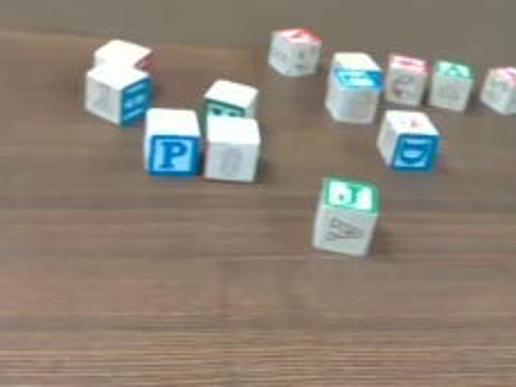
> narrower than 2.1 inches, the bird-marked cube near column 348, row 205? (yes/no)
Yes
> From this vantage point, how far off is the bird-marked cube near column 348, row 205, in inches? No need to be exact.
16 inches
